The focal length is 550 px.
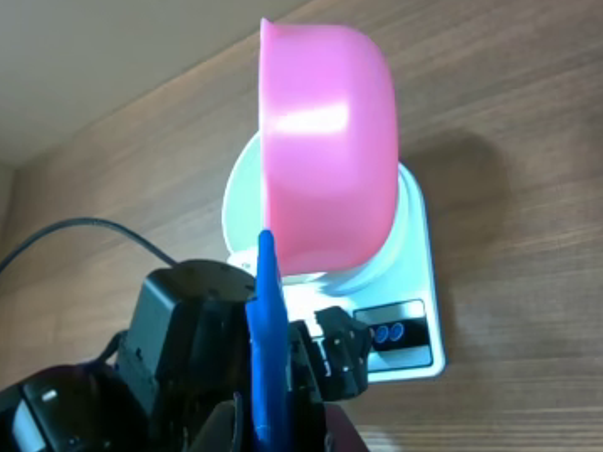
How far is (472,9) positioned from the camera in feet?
1.78

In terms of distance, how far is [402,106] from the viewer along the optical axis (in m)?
0.56

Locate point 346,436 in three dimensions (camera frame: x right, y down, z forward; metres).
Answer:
(0.006, 0.030, 0.078)

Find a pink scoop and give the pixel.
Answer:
(331,138)

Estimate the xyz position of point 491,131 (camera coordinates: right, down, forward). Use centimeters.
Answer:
(16.8, -8.3, 48.9)

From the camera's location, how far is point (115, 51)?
0.77 metres

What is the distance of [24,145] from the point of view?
99.4 centimetres

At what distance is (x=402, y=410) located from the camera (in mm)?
456

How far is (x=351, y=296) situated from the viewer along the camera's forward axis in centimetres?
49.2

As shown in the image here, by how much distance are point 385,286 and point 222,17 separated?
449 millimetres

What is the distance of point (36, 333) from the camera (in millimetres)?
834

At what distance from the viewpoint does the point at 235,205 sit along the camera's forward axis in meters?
0.51

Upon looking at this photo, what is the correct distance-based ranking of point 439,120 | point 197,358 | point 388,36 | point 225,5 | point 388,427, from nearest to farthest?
point 197,358, point 388,427, point 439,120, point 388,36, point 225,5

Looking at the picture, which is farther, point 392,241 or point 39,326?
point 39,326

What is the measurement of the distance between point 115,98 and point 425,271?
0.63 metres

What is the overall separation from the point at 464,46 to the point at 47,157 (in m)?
0.79

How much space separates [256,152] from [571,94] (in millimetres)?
276

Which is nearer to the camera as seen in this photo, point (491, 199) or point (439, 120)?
point (491, 199)
